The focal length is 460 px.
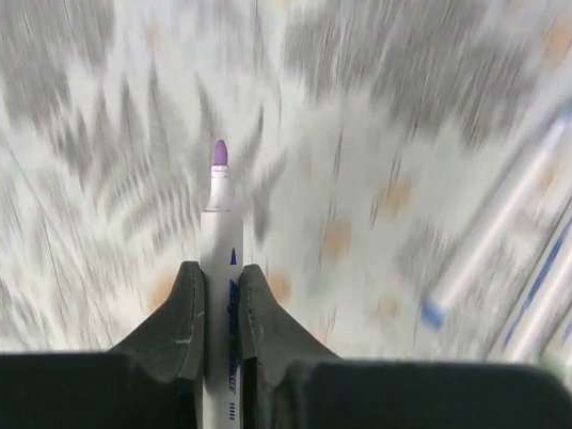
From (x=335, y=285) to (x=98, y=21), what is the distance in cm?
21.1

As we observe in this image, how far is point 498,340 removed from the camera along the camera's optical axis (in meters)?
0.22

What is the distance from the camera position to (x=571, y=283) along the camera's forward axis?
0.683ft

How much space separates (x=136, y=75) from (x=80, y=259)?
0.12m

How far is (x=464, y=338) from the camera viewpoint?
0.23 meters

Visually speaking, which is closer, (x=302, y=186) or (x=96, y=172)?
(x=302, y=186)

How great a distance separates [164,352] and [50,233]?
24.3 centimetres

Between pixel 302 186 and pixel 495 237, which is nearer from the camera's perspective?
pixel 495 237

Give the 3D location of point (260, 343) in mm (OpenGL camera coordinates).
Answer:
(-5, -23, -84)

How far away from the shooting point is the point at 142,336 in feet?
0.28

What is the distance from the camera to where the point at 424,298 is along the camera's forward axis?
0.23m

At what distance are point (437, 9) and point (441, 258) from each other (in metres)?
0.12

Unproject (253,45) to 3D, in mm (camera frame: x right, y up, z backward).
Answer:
(-18, 91, -249)

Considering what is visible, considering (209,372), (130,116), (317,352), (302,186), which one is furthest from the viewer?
(130,116)

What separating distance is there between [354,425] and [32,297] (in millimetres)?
306

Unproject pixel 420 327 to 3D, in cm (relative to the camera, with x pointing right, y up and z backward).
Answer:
(6.4, -5.4, -23.0)

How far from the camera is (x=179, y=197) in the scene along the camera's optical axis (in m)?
0.26

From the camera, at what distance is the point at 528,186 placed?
21.9 cm

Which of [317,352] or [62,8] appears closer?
[317,352]

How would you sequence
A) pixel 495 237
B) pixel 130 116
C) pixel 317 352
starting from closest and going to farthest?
pixel 317 352 < pixel 495 237 < pixel 130 116

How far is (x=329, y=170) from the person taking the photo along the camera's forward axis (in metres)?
0.24

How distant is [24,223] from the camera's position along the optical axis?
0.29m

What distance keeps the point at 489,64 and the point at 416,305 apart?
11.7 centimetres
